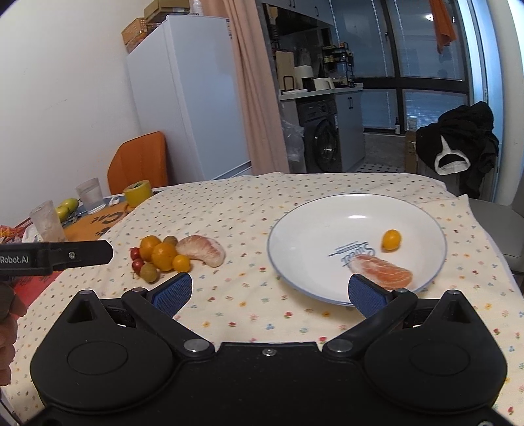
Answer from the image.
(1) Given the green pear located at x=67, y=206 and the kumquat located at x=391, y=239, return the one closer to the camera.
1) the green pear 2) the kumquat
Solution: 2
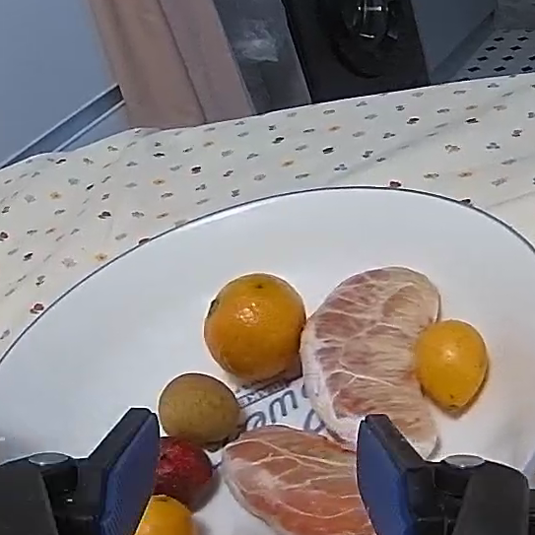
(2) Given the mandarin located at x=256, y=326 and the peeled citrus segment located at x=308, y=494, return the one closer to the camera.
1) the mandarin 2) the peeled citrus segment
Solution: 2
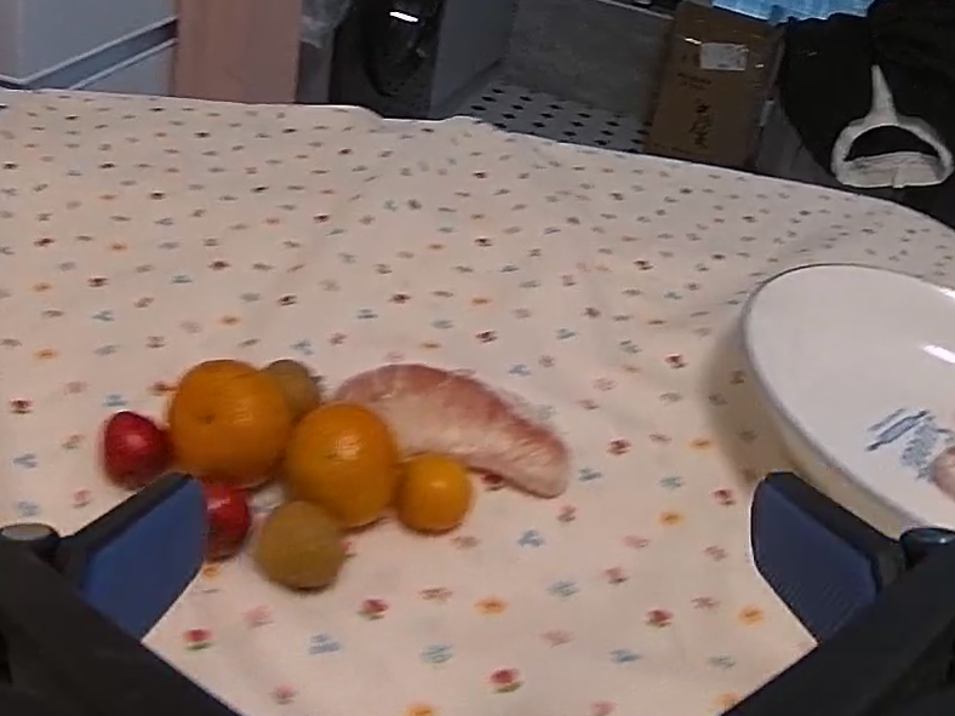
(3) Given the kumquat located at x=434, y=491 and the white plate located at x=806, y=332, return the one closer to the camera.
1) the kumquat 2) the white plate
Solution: 1
